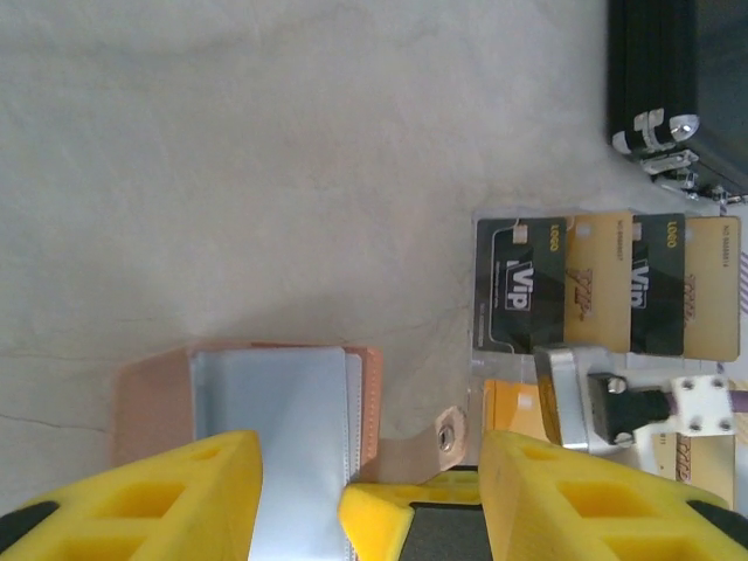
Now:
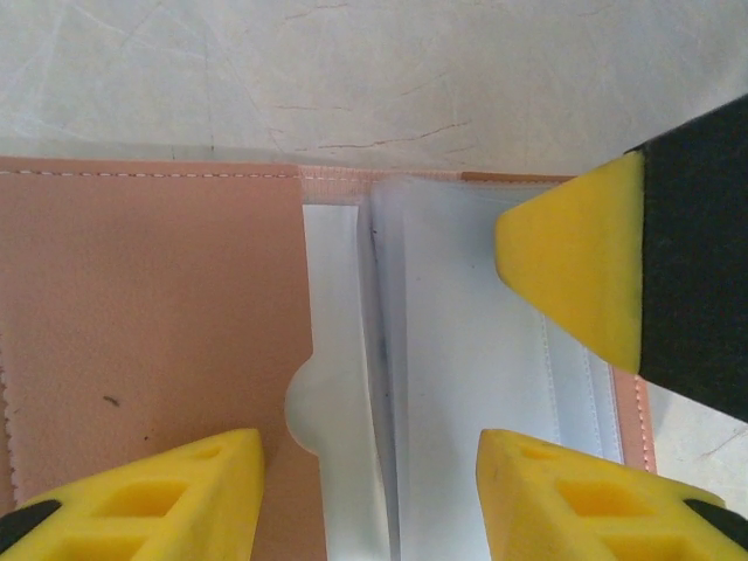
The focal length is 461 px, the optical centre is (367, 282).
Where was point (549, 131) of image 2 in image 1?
[276, 315]
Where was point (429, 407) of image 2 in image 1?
hidden
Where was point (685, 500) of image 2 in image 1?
on the gripper
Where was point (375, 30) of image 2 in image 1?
[161, 249]
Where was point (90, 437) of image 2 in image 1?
out of view
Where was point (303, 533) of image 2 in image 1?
out of view
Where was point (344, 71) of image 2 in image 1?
[133, 274]
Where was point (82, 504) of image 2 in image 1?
on the gripper
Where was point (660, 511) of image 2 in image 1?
on the gripper
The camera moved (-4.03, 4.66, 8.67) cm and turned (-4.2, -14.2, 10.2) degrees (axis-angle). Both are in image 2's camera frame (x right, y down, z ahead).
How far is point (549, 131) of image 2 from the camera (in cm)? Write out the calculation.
Match in image 1: (276, 315)
Lens distortion: small
With the camera's turn undone = (276, 315) rotated by (4.2, 14.2, -10.2) degrees = (395, 286)
Shift in y = 286 - 131 = 155 px
Pixels from centre = 286 - 282 = 4 px
Depth = (focal length * move down - pixels from centre * move ahead) / shift = (461 * 4.66 - 4 * 8.67) / 155 = (2148.26 - 34.68) / 155 = 2113.58 / 155 = 13.6 cm
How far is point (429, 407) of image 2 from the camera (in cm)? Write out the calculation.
Match in image 1: hidden, so can't triangulate
Estimated depth: about 11.6 cm
